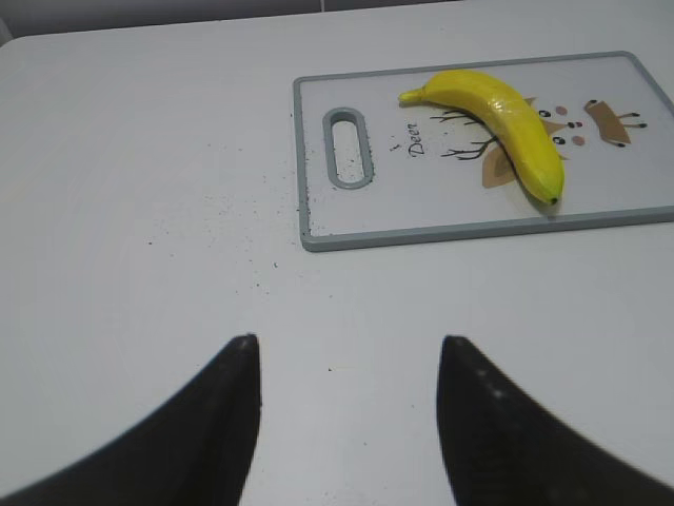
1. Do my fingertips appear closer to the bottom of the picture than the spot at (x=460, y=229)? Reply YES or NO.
YES.
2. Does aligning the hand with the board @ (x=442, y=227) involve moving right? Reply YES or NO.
YES
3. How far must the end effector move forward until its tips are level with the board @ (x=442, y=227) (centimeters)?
Still 29.3 cm.
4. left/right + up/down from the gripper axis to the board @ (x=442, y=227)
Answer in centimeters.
It's 7.9 cm to the right and 6.5 cm down in the gripper's frame.
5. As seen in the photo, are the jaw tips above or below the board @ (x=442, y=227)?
The jaw tips appear below the board @ (x=442, y=227) in the photo.
